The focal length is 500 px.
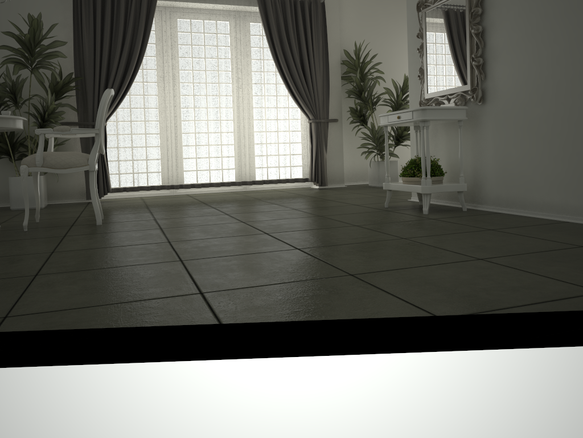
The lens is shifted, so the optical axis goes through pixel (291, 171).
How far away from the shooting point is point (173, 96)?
20.9 feet

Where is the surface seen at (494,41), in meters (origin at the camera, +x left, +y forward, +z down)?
(-1.51, 3.73, -0.96)

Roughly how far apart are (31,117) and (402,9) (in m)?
5.52

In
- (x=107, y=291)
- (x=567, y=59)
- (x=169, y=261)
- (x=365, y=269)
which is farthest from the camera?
(x=567, y=59)

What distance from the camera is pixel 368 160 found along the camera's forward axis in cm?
773

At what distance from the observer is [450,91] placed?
4132 mm

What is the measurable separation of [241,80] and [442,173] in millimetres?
3499

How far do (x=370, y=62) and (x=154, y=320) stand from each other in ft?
19.9

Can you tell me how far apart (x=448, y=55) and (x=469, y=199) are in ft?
3.92

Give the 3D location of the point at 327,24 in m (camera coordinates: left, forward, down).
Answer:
(-0.51, 7.14, -2.08)

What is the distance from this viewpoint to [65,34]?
605cm

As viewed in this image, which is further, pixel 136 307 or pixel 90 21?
pixel 90 21

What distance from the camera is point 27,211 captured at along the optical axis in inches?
142

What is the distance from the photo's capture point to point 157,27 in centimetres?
634

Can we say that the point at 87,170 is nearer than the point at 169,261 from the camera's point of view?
No

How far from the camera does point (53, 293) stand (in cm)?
185

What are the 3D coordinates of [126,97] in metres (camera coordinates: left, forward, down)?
(2.05, 6.24, -0.91)

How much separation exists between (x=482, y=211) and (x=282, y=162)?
137 inches

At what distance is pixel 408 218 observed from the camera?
3.56 meters

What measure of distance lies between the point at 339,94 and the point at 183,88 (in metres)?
2.23

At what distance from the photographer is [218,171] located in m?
6.56

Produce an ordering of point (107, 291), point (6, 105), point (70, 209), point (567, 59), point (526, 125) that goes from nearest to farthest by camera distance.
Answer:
1. point (107, 291)
2. point (567, 59)
3. point (526, 125)
4. point (70, 209)
5. point (6, 105)
